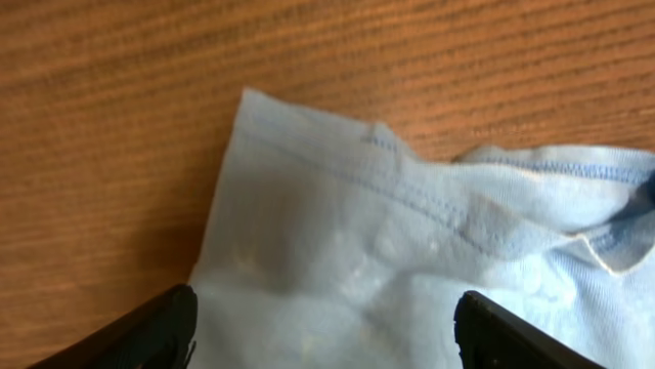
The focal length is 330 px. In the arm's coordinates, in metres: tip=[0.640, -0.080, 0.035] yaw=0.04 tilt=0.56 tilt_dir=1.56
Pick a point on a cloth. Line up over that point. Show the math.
Cloth: pixel (358, 231)
Spot straight below the gripper: (323, 283)
Offset right in the image ≈ 0.013 m
Offset up in the image ≈ 0.020 m
Image right, in the arm's axes = (cos(yaw), sin(yaw)) = (cos(0.04), sin(0.04)) = (0.999, 0.040)
Image up, in the arm's axes = (-sin(yaw), cos(yaw)) = (-0.040, 0.999)
Move = offset right · image right + offset up · image up = 0.013 · (0.999, 0.040) + 0.020 · (-0.040, 0.999) = (0.012, 0.021) m
Goal = tip + move = (0.640, -0.080) + (0.012, 0.021) = (0.652, -0.059) m
Length of the move = √(0.012² + 0.021²) = 0.024 m
Lined up before moving (within 0.02 m)? 0.024 ≥ 0.02, so no
